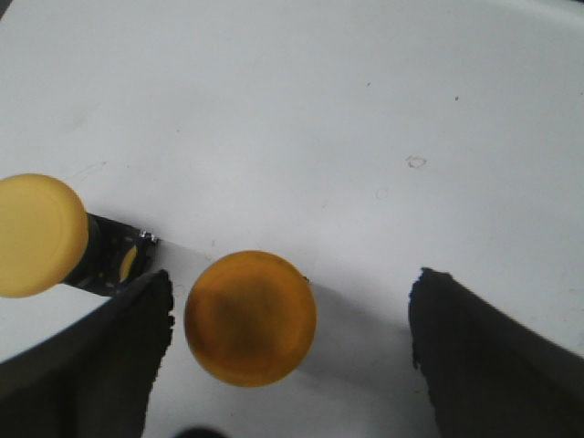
Teleop here, how wide is the yellow button near <250, 317> so I can set the jaws (cm)? Roughly is fine. Tell me briefly. -> Close to 4cm.
Estimate the true distance between the yellow button near <250, 317> and the white table near <319, 109>. (Unit: cm) Roughly is fine. Tell me briefly. -> Roughly 13cm.
Who's closer to the camera, the yellow button near <250, 317> or the white table near <319, 109>? Tell me briefly. -> The yellow button is the nearer one.
